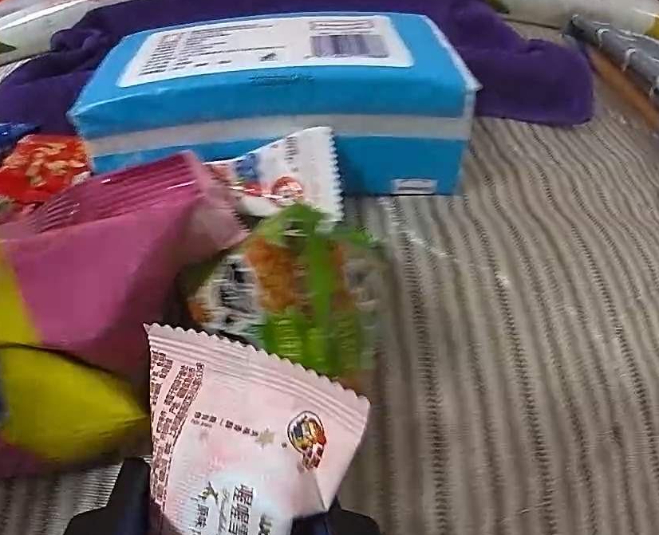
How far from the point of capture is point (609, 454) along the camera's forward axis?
0.13m

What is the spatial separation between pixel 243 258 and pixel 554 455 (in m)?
0.11

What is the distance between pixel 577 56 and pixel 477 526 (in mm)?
279

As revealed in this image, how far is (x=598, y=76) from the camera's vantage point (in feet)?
1.15

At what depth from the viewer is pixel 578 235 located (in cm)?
19.9

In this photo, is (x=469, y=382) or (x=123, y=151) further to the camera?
(x=123, y=151)

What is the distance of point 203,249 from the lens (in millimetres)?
129

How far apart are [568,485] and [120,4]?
483 millimetres

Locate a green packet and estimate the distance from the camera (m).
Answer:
[294,292], 0.111 m

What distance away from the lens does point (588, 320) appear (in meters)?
0.17

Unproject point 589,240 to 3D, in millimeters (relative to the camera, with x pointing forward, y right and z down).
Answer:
(197, 117, -16)

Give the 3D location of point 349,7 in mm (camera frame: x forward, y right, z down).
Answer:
(397, 28, -232)

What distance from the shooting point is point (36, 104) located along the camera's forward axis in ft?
0.80

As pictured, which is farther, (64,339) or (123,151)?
(123,151)

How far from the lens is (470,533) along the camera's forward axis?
0.375 ft

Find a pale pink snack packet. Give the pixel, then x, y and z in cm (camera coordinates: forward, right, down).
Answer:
(238, 491), at (8.5, -1.6, 4.2)

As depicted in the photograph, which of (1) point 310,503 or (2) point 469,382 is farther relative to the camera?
(2) point 469,382

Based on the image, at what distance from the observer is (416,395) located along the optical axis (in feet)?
0.47

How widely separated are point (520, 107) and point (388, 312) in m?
0.18
